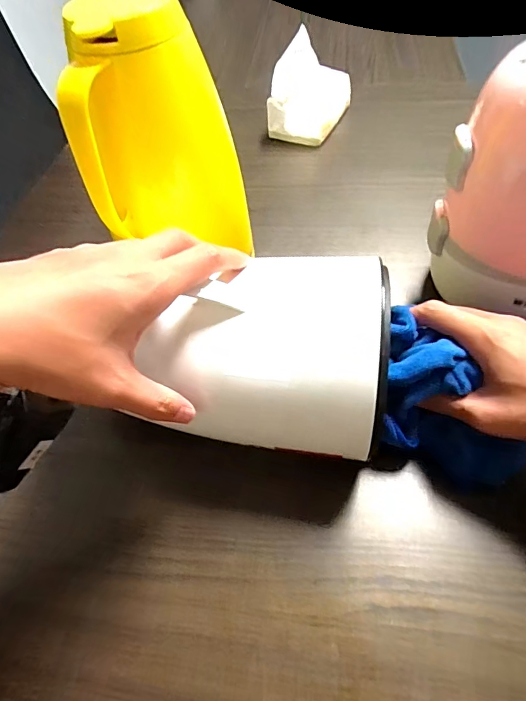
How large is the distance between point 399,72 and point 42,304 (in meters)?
0.866

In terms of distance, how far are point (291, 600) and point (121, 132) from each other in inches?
15.25

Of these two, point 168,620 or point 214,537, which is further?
point 214,537

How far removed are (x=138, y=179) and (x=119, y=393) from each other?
8.92 inches

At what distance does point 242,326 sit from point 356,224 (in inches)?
13.46

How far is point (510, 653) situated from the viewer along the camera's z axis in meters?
0.279

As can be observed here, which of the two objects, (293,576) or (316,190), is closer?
(293,576)

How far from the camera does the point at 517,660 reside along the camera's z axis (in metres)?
0.277

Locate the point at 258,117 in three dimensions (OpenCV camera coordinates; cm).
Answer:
(-0.8, -40.3, 72.8)

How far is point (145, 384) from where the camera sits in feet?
0.810

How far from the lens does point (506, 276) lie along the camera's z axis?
0.374m

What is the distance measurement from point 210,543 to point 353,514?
0.117 metres

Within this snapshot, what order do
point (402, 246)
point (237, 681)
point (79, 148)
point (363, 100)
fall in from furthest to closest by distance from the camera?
point (363, 100) > point (402, 246) > point (79, 148) > point (237, 681)

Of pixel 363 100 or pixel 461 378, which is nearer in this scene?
pixel 461 378

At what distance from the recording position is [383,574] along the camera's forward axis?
0.311 meters

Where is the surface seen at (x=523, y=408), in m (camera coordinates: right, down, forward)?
(0.172, 0.039, 0.278)

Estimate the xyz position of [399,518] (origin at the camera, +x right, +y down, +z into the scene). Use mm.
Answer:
(109, 134, 335)

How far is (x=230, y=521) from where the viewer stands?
349mm

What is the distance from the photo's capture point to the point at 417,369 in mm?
306

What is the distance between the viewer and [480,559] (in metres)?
0.317

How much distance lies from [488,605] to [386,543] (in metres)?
0.076

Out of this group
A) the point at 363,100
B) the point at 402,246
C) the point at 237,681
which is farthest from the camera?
the point at 363,100

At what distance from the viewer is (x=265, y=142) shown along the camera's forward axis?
689 millimetres
